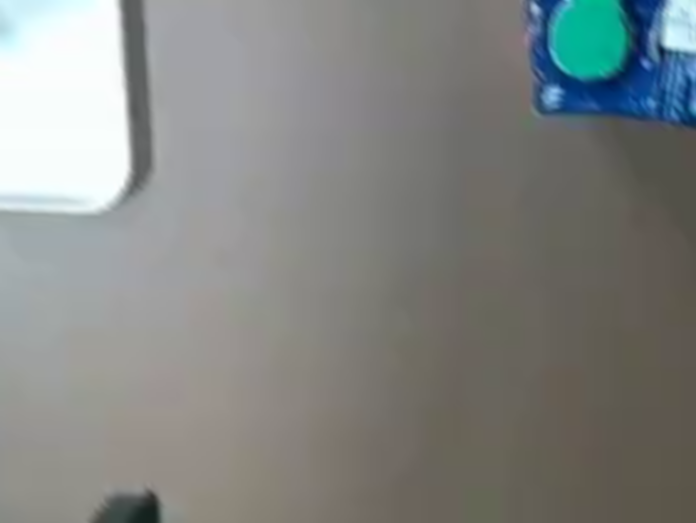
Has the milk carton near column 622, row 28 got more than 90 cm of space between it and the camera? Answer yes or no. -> no
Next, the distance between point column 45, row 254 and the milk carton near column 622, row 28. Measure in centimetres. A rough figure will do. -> 44
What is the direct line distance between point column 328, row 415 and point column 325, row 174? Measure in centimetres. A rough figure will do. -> 17
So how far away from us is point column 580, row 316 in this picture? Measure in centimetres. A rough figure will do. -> 61
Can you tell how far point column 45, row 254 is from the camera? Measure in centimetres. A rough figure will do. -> 67
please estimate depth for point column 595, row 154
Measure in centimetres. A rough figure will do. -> 57
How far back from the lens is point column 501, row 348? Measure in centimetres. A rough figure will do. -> 62
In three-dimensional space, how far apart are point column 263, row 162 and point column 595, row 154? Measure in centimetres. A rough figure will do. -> 21
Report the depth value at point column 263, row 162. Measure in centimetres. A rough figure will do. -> 62
